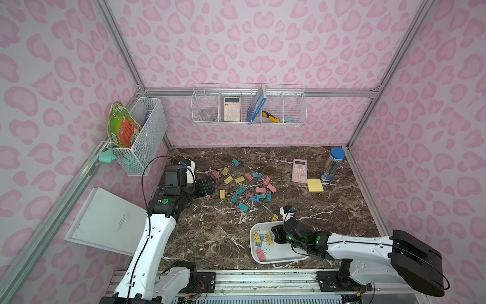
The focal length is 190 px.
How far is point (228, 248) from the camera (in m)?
0.835
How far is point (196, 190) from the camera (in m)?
0.664
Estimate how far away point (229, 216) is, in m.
0.929
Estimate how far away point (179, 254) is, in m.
0.822
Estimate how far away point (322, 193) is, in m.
1.009
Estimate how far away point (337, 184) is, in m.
1.048
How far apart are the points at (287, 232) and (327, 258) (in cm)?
14.1
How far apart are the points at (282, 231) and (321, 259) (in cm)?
17.2
